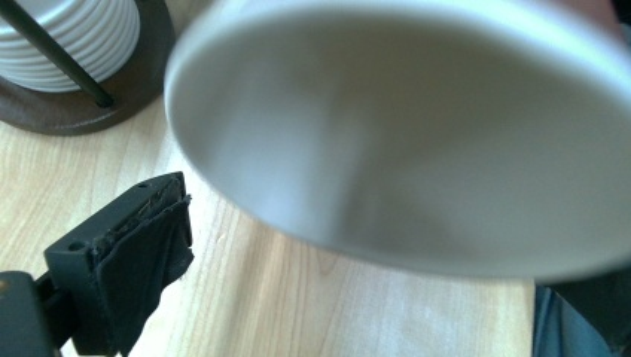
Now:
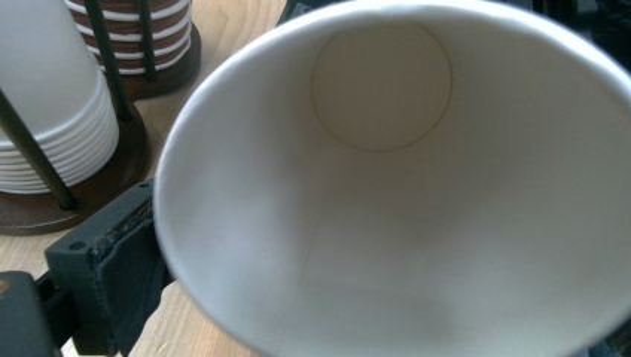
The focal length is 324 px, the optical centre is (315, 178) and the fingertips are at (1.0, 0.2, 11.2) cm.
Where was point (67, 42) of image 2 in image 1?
out of view
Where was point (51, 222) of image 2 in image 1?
[92, 120]
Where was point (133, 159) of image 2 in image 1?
[160, 46]
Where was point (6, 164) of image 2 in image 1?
[20, 57]
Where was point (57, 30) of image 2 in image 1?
out of view
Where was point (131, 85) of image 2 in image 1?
out of view
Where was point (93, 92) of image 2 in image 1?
out of view
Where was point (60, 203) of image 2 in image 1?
[95, 100]
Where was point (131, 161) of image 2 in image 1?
[158, 48]
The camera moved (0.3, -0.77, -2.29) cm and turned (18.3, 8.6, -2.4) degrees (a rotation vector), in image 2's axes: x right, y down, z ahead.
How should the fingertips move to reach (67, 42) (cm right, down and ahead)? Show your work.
Match in image 1: out of view, so can't triangulate
Depth by eye ~ 13.5 cm
Right of the camera = (x - centre x) * depth / focal length = (67 - 315) * 13.5 / 324 = -10.3 cm
Down from the camera = (y - centre y) * depth / focal length = (42 - 178) * 13.5 / 324 = -5.7 cm
From the fingertips = (right, down, depth) - fingertips = (-10.3, -5.7, 13.5) - (1.0, 0.2, 11.2) = (-11.3, -5.9, 2.3) cm
Between the fingers? no
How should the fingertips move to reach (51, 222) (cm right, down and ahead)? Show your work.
Match in image 1: (92, 120)
Lens distortion: small
With the camera's turn undone = (92, 120) rotated by (-18.3, -8.6, 2.4) degrees = (15, 212)
Parallax in x = 15 - 51 = -36 px
Pixels from centre = 15 - 315 = -300 px
Depth = (focal length * move right - pixels from centre * move ahead) / parallax = (324 * 0.3 - (-300) * (-2.29)) / (-36) = (97.2 - 687) / (-36) = -589.8 / (-36) = 16.4 cm
Right of the camera = (x - centre x) * depth / focal length = (51 - 315) * 16.4 / 324 = -13.4 cm
Down from the camera = (y - centre y) * depth / focal length = (222 - 178) * 16.4 / 324 = 2.2 cm
From the fingertips = (right, down, depth) - fingertips = (-13.4, 2.2, 16.4) - (1.0, 0.2, 11.2) = (-14.4, 2.0, 5.2) cm
Between the fingers? no
